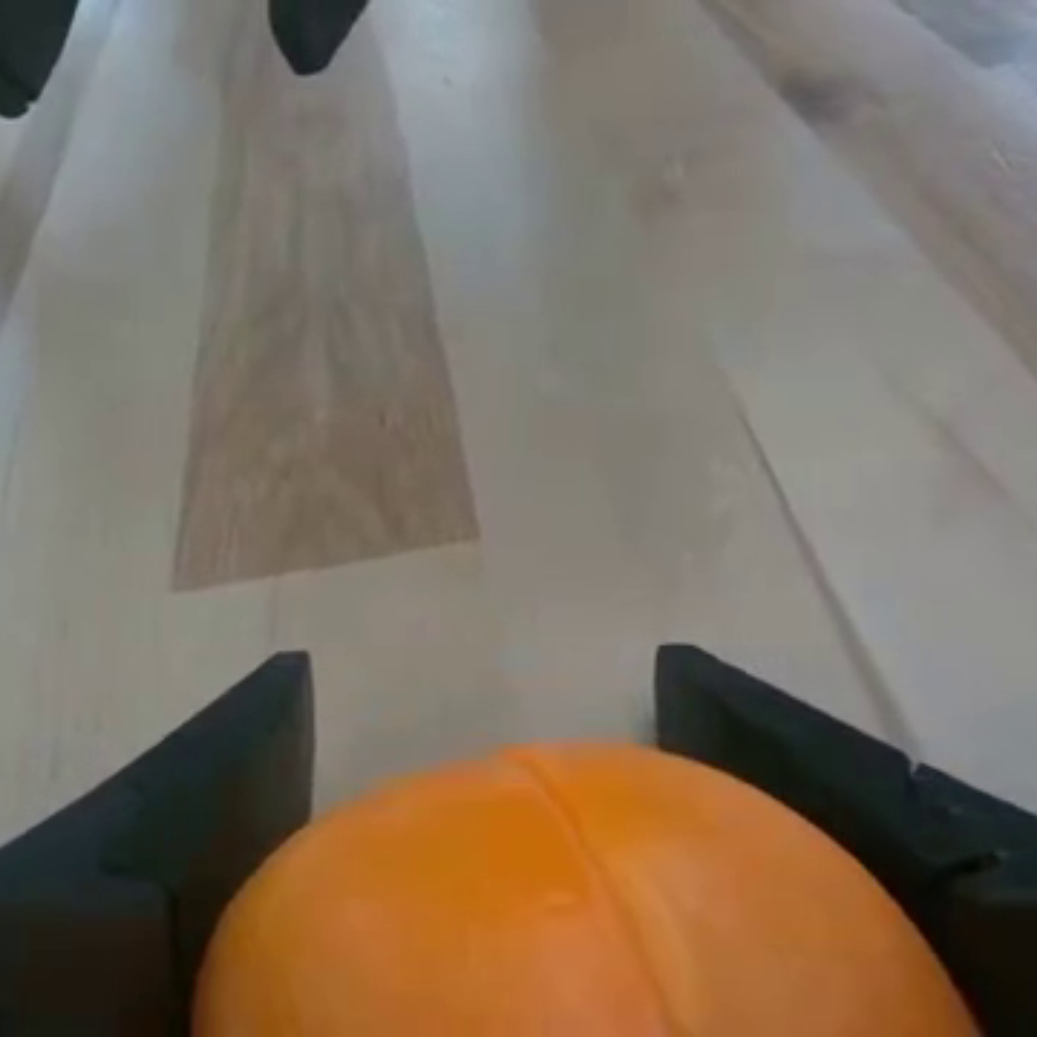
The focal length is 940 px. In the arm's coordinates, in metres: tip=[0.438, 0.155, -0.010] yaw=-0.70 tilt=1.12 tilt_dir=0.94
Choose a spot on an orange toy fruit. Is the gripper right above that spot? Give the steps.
Orange toy fruit: pixel (563, 888)
Going straight down, the gripper lands at: (493, 711)
Gap right in the picture ≈ 0.004 m
Gap up in the picture ≈ -0.039 m
Picture right, in the arm's axes = (cos(yaw), sin(yaw)) = (cos(-0.70), sin(-0.70)) = (0.765, -0.644)
Picture up, in the arm's axes = (-sin(yaw), cos(yaw)) = (0.644, 0.765)
Move = gap right × picture right + gap up × picture up = 0.004 × (0.765, -0.644) + (-0.039) × (0.644, 0.765) = (-0.022, -0.032) m
Goal = tip + move = (0.438, 0.155) + (-0.022, -0.032) = (0.416, 0.123) m
Length of the move = √((-0.022)² + (-0.032)²) = 0.039 m
Lined up (within 0.02 m)? 0.039 ≥ 0.02, so no
